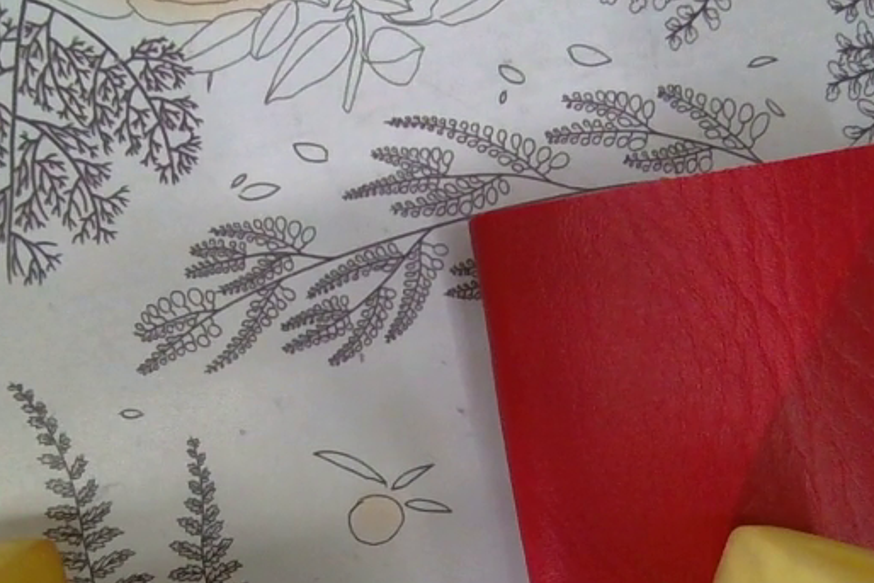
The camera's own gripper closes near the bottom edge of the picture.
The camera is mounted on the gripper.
Break down the path from the hand to the card holder at (682, 391) into its three gripper-frame parts. Use millimeters. right by 40 millimeters / up by 23 millimeters / forward by 10 millimeters
